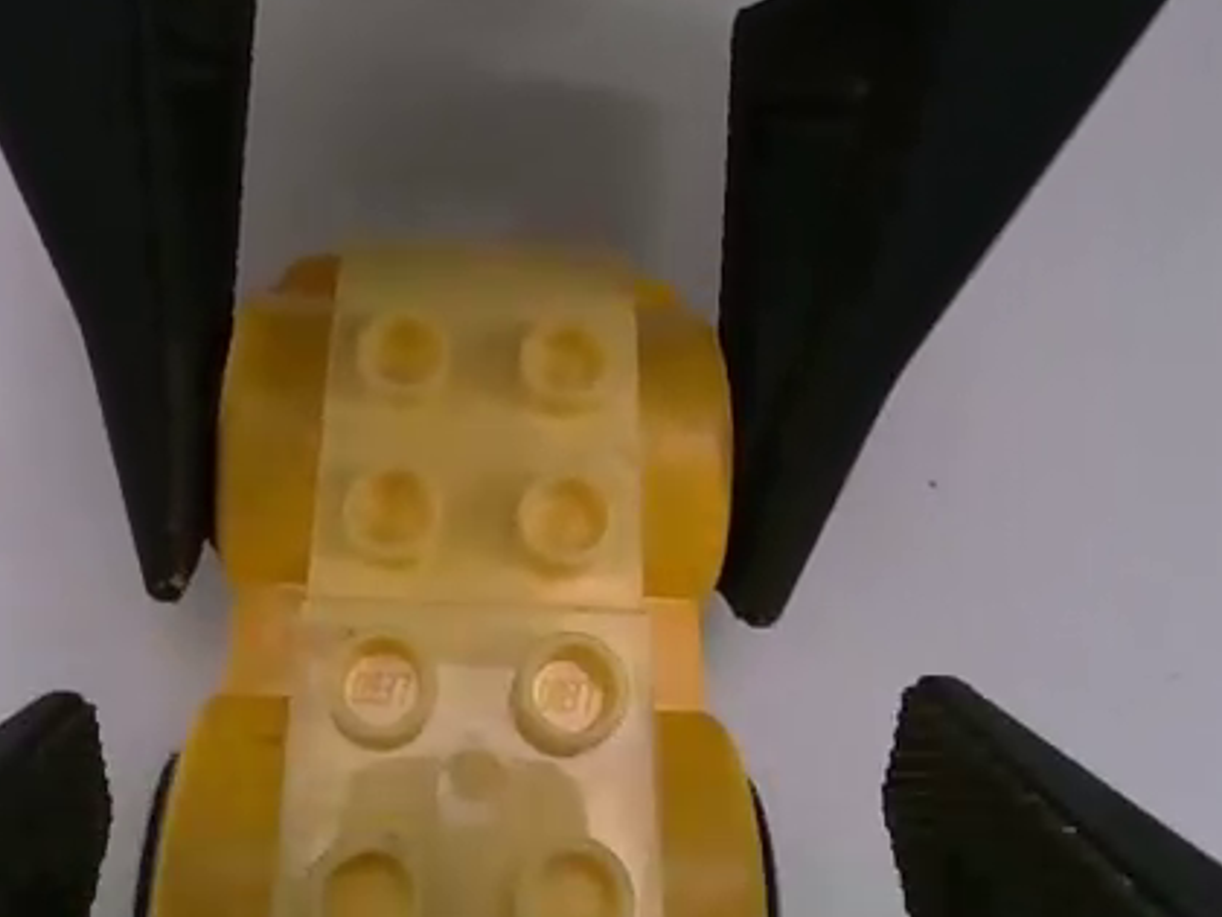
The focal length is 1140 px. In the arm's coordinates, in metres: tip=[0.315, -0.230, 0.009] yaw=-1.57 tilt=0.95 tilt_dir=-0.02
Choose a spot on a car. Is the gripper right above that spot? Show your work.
Car: pixel (472, 720)
Where the gripper would land: (500, 755)
Gap right in the image ≈ -0.003 m
Gap up in the image ≈ 0.003 m
Image right, in the arm's axes = (cos(yaw), sin(yaw)) = (cos(-1.57), sin(-1.57)) = (0.001, -1.000)
Image up, in the arm's axes = (-sin(yaw), cos(yaw)) = (1.000, 0.001)
Move = gap right * image right + gap up * image up = -0.003 * (0.001, -1.000) + 0.003 * (1.000, 0.001) = (0.003, 0.003) m
Goal = tip + move = (0.315, -0.230) + (0.003, 0.003) = (0.318, -0.227) m
Distance to move = sqrt(0.003^2 + 0.003^2) = 0.004 m
Lined up (within 0.02 m)? 0.004 < 0.02, so yes
